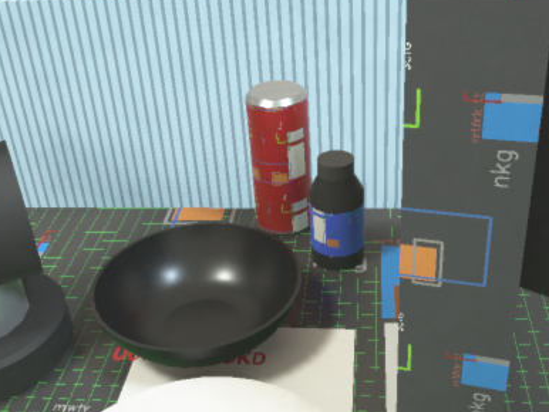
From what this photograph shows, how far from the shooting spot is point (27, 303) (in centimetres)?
56.6

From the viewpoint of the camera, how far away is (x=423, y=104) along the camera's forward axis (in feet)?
1.064

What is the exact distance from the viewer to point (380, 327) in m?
0.575

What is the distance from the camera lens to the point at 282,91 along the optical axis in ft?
2.091

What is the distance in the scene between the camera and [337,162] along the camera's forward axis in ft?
1.978

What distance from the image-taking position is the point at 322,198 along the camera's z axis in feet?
1.998

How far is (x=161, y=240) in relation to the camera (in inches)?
24.48

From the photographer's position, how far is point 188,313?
598 mm

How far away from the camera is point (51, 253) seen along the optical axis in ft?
2.268
